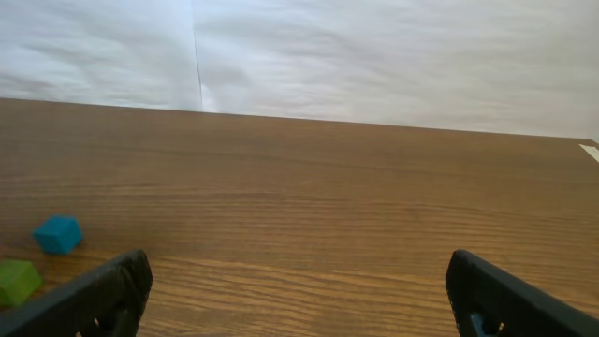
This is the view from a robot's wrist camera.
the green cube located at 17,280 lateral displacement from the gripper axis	9.3 in to the left
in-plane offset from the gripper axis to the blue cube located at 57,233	9.6 in to the left / 4.9 in down
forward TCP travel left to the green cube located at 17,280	4.1 in
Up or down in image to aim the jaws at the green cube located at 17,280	down
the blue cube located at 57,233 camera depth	11.9 in
